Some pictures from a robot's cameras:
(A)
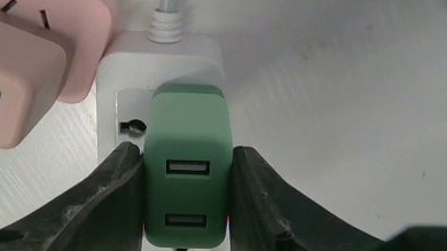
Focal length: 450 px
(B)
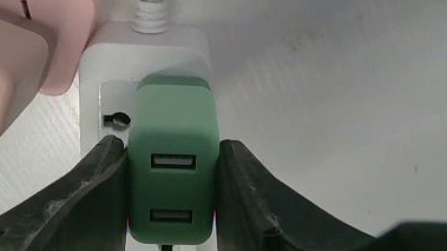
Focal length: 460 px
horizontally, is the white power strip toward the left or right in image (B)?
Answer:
Left
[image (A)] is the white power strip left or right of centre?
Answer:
Left
